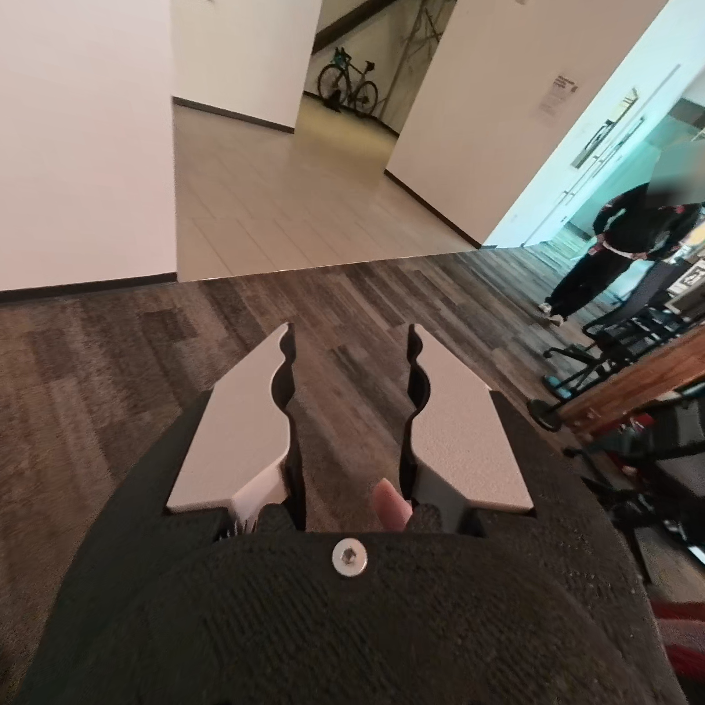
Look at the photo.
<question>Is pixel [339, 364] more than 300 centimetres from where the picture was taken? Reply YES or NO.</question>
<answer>NO</answer>
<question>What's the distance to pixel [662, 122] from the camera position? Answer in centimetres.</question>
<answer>455.1 centimetres</answer>
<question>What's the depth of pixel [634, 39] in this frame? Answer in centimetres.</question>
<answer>257.4 centimetres</answer>
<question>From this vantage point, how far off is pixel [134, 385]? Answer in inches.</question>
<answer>45.0 inches</answer>
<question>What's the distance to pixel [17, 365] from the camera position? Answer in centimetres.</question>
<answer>103.4 centimetres</answer>
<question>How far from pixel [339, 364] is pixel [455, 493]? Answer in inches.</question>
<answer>62.0 inches</answer>
